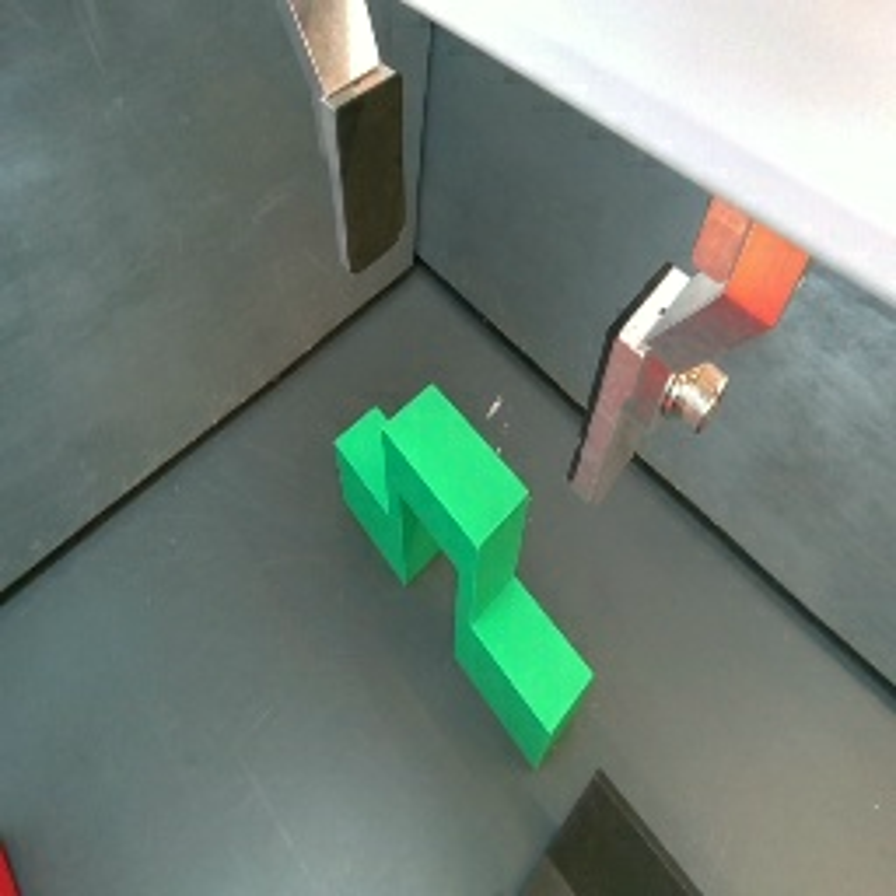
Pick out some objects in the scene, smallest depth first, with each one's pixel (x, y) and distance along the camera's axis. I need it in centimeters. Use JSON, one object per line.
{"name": "red object", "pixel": [761, 271], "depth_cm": 8.7}
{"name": "green block", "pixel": [421, 481], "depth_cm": 23.1}

